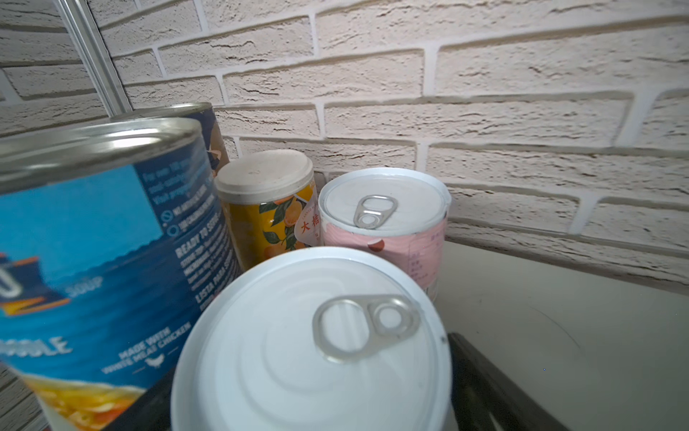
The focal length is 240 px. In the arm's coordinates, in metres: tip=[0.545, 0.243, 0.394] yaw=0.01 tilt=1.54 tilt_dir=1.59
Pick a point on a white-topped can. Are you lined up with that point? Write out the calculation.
White-topped can: at (381, 207)
Going straight down, the gripper lands at: (327, 348)
Offset right in the picture ≈ 0.034 m
Offset up in the picture ≈ 0.061 m
Picture right, in the arm's axes = (cos(yaw), sin(yaw)) = (cos(0.01), sin(0.01)) = (1.000, 0.010)
Picture up, in the arm's axes = (-sin(yaw), cos(yaw)) = (-0.010, 1.000)
Move = offset right × picture right + offset up × picture up = 0.034 × (1.000, 0.010) + 0.061 × (-0.010, 1.000) = (0.033, 0.061) m
New position = tip + move = (0.545, 0.243) + (0.033, 0.061) = (0.578, 0.304) m
Distance to move = √(0.033² + 0.061²) = 0.069 m
Lined up (within 0.02 m)? 0.069 ≥ 0.02, so no
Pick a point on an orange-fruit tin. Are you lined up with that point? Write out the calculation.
Orange-fruit tin: at (264, 183)
Going straight down, the gripper lands at: (327, 348)
Offset right in the picture ≈ -0.032 m
Offset up in the picture ≈ 0.073 m
Picture right, in the arm's axes = (cos(yaw), sin(yaw)) = (cos(0.01), sin(0.01)) = (1.000, 0.010)
Picture up, in the arm's axes = (-sin(yaw), cos(yaw)) = (-0.010, 1.000)
Move = offset right × picture right + offset up × picture up = -0.032 × (1.000, 0.010) + 0.073 × (-0.010, 1.000) = (-0.033, 0.073) m
New position = tip + move = (0.545, 0.243) + (-0.033, 0.073) = (0.512, 0.316) m
Distance to move = √((-0.033)² + 0.073²) = 0.080 m
Lined up (within 0.02 m)? 0.080 ≥ 0.02, so no
